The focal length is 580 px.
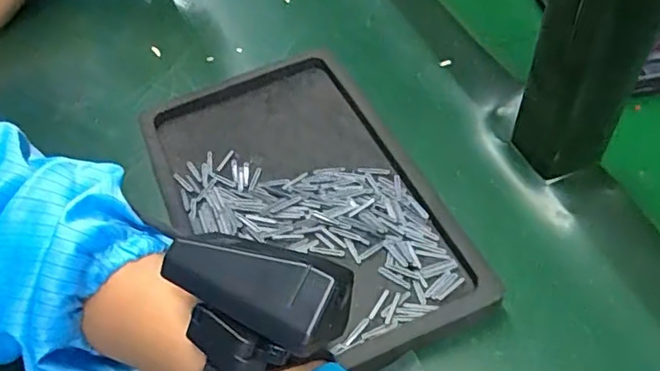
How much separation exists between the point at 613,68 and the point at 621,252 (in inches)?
4.36

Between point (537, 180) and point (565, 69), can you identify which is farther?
point (537, 180)

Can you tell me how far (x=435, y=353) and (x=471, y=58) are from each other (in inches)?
9.54

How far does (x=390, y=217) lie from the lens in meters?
0.354

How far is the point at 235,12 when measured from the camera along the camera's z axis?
1.835 ft

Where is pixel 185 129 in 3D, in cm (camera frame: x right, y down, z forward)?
(-10.6, -4.1, 42.3)

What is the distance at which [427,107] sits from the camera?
44.4 cm

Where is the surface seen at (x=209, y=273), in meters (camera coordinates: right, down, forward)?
(-0.044, 0.033, 0.212)

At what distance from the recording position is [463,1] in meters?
0.558

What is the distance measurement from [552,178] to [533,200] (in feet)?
0.073

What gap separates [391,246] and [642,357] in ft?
0.471

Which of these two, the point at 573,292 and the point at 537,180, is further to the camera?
the point at 537,180

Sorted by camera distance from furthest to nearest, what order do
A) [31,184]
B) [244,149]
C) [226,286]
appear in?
[244,149]
[31,184]
[226,286]

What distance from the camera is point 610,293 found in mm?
329

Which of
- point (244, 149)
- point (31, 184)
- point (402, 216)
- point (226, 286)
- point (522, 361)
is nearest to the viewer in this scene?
point (226, 286)

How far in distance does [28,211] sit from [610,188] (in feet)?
1.074

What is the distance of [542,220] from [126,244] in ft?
0.796

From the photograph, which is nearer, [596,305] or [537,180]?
[596,305]

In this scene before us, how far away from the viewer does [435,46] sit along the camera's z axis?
1.557 feet

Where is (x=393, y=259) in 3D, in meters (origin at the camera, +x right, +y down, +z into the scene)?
(0.037, 0.043, 0.337)

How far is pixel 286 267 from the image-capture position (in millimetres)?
207

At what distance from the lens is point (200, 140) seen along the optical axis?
1.362ft

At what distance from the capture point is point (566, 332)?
1.035 ft
